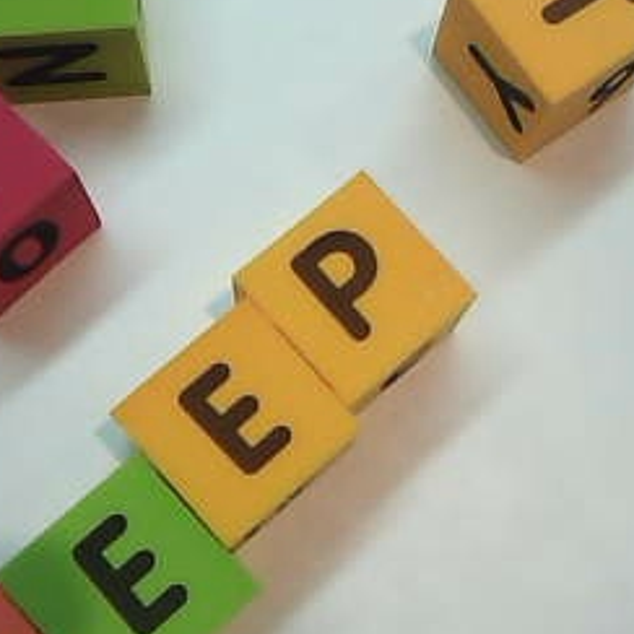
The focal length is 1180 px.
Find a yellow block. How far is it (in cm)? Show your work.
Pixel: (354, 287)
Edge pixels: (296, 226), (417, 358)
Size in pixels = √((417 − 296)² + (358 − 226)²) = 179 px
Physical size ≈ 5.1 cm
Depth = focal length × physical size / size in pixels = 1180 × 5.1 / 179 = 33.6 cm
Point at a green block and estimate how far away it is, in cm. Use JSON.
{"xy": [123, 580], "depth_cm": 31.3}
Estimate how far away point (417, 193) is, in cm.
39.4
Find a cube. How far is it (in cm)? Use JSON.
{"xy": [552, 27], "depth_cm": 35.4}
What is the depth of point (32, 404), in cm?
37.0
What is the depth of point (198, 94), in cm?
39.5
